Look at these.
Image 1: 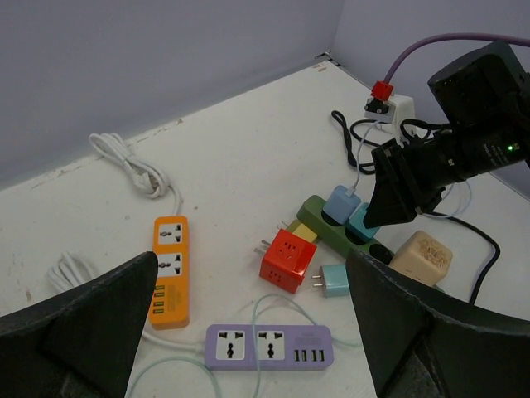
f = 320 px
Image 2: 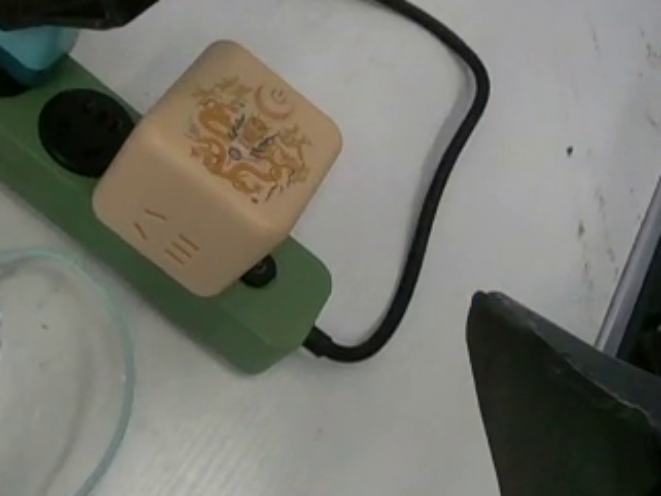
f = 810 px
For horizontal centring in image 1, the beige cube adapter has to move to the left.
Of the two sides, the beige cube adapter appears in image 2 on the left.
